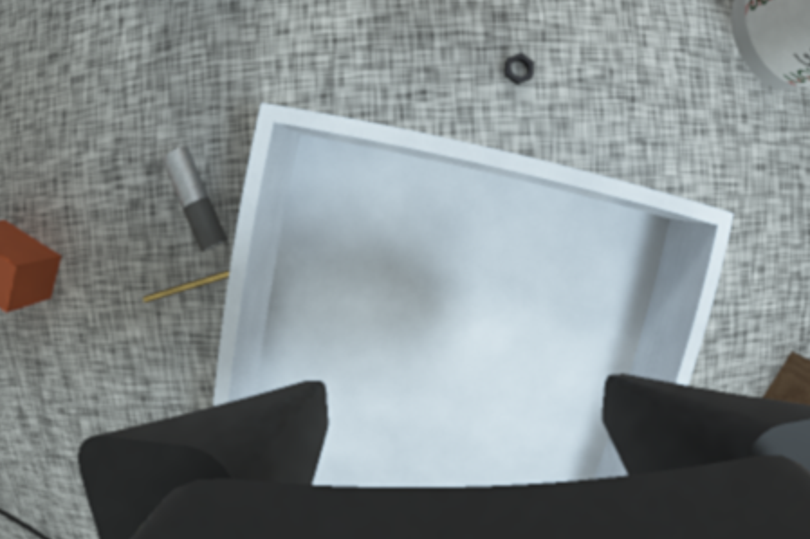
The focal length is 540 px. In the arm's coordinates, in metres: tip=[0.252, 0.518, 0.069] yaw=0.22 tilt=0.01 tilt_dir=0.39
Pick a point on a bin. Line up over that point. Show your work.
Bin: at (455, 300)
Spot straight below the gripper: (449, 320)
Offset right in the picture ~ 0.003 m
Offset up in the picture ~ 0.010 m
Picture right, in the arm's axes = (cos(yaw), sin(yaw)) = (cos(0.22), sin(0.22)) = (0.976, 0.218)
Picture up, in the arm's axes = (-sin(yaw), cos(yaw)) = (-0.218, 0.976)
Move = offset right * picture right + offset up * picture up = 0.003 * (0.976, 0.218) + 0.010 * (-0.218, 0.976) = (0.001, 0.010) m
Goal = tip + move = (0.252, 0.518) + (0.001, 0.010) = (0.253, 0.528) m
Length of the move = sqrt(0.001**2 + 0.010**2) = 0.010 m
Lined up to begin with (within 0.02 m)? 0.010 < 0.02, so yes
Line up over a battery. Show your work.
Battery: at (193, 199)
Spot straight below the gripper: (449, 320)
Offset right in the picture ~ -0.119 m
Offset up in the picture ~ 0.060 m
Picture right, in the arm's axes = (cos(yaw), sin(yaw)) = (cos(0.22), sin(0.22)) = (0.976, 0.218)
Picture up, in the arm's axes = (-sin(yaw), cos(yaw)) = (-0.218, 0.976)
Move = offset right * picture right + offset up * picture up = -0.119 * (0.976, 0.218) + 0.060 * (-0.218, 0.976) = (-0.129, 0.033) m
Goal = tip + move = (0.252, 0.518) + (-0.129, 0.033) = (0.123, 0.551) m
Length of the move = sqrt((-0.129)**2 + 0.033**2) = 0.133 m
Lined up to begin with (within 0.02 m)? 0.133 >= 0.02, so no
